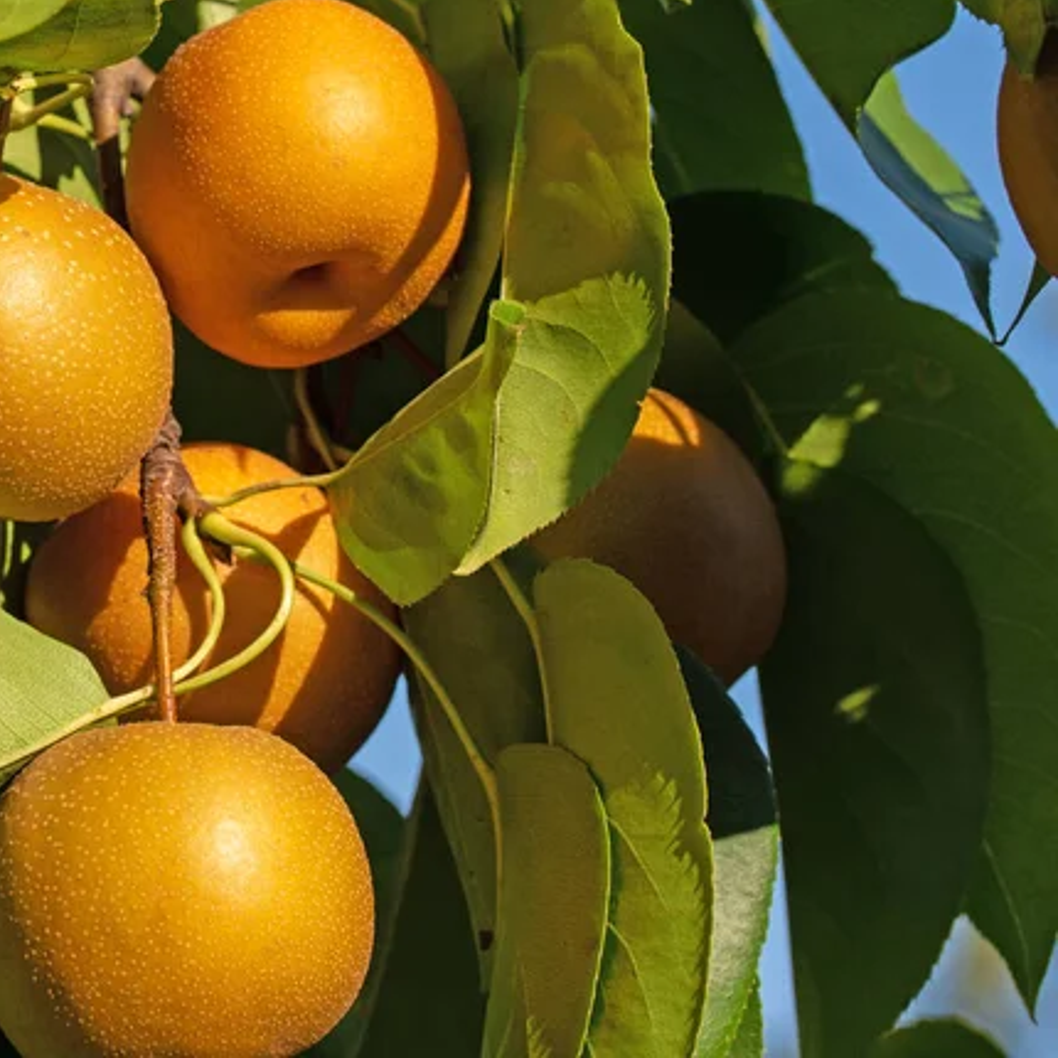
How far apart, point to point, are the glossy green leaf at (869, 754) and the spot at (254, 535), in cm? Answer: 14.6
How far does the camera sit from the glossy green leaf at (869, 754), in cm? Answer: 75.5
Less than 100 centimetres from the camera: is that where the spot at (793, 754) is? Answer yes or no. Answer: yes
